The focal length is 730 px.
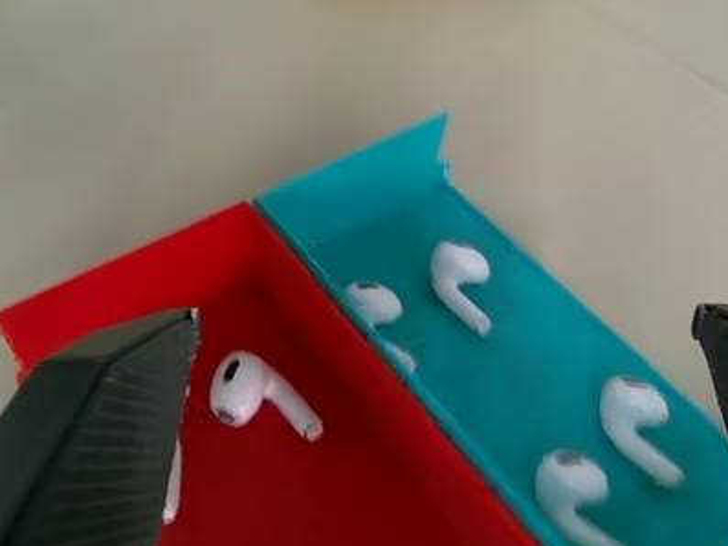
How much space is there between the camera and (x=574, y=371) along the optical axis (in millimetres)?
217

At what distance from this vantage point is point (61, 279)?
242mm

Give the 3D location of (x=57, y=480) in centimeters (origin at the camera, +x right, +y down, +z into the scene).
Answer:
(-2.6, 1.8, 6.4)

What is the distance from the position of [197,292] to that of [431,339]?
73mm

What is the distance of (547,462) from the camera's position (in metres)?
0.190

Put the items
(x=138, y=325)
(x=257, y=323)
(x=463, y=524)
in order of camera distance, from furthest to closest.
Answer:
(x=257, y=323) > (x=463, y=524) > (x=138, y=325)

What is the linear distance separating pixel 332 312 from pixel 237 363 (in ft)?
0.098

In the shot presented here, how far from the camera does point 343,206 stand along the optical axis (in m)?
0.239

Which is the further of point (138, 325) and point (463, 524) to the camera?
point (463, 524)

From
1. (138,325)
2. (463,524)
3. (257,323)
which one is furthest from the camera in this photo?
(257,323)

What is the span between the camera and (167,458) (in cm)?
9.0

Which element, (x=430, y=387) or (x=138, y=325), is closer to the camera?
(x=138, y=325)

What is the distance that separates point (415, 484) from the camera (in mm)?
192

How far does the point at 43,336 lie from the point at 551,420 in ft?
0.467

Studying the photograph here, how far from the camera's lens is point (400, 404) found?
18.4cm

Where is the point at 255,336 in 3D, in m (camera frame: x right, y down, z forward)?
(-0.033, 0.019, 0.223)

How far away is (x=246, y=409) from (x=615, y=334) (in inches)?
4.58

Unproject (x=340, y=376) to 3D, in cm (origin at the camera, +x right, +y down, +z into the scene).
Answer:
(-0.7, 3.0, 21.2)

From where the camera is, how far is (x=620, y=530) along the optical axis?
0.597 feet

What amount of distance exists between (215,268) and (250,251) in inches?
0.47

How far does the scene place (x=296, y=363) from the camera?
217mm

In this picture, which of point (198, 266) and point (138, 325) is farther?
point (198, 266)
